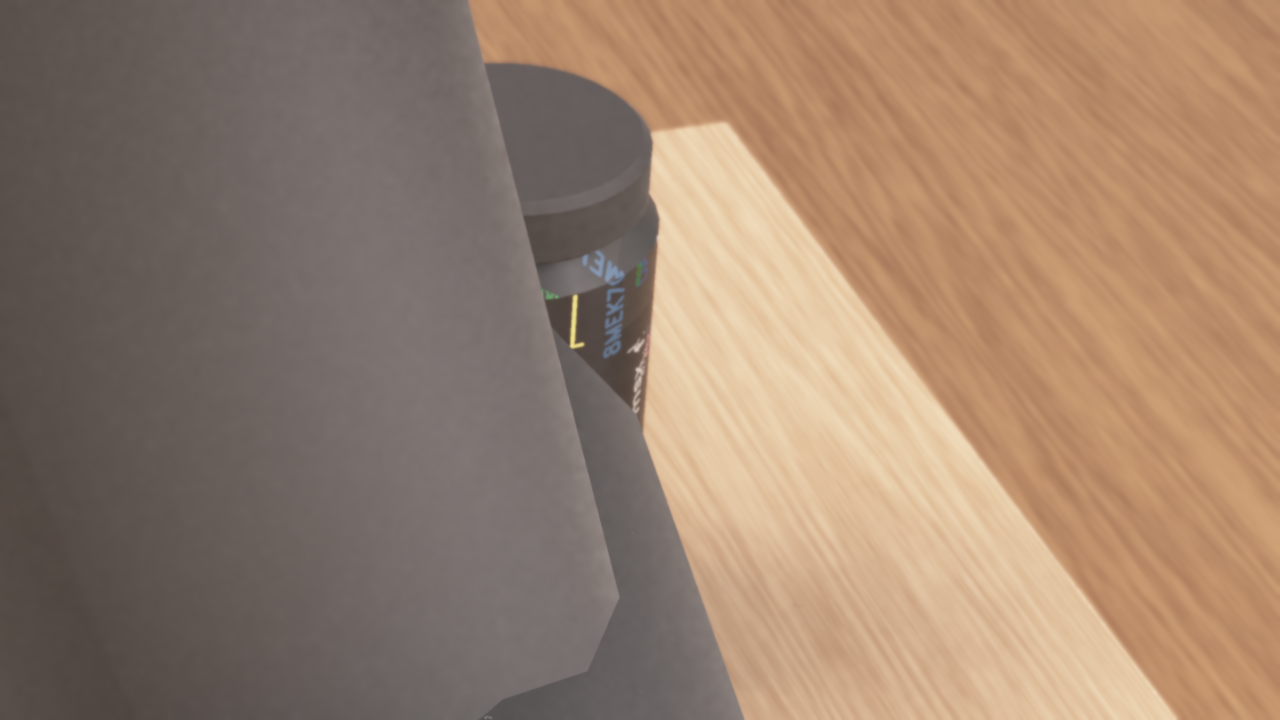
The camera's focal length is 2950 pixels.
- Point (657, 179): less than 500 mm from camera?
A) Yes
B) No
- B
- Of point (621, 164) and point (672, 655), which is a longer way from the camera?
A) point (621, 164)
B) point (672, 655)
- A
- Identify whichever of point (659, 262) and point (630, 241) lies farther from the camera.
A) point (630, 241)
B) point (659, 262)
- B
